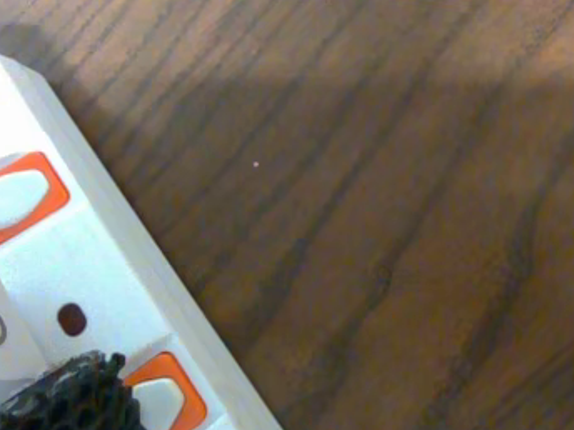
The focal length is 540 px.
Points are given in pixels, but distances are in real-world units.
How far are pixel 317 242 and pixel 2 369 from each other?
62mm

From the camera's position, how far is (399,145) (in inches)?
4.70

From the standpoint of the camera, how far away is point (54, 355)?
11.1 centimetres

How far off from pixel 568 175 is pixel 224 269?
7.9cm

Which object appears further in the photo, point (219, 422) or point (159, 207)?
point (159, 207)

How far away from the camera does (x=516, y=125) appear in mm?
111

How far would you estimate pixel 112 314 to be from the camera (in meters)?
0.115

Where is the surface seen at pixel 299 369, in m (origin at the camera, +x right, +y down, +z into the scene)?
(0.003, 0.034, 0.121)

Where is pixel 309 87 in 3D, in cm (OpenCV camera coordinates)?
(0.6, -3.1, 12.9)

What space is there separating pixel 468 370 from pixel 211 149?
0.256 feet

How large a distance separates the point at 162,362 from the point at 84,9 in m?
0.100

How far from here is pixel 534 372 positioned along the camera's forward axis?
104mm

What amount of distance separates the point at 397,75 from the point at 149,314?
7.4 cm

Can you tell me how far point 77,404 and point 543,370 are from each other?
0.084 metres

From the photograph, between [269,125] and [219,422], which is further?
[269,125]

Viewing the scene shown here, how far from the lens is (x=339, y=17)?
12.8cm

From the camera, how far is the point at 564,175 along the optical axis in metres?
0.107

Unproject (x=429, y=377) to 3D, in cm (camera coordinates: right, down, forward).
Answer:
(3.0, 3.4, 11.1)

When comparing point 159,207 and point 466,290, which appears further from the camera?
point 159,207

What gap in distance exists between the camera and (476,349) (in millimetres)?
109

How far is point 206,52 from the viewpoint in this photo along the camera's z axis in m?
0.139
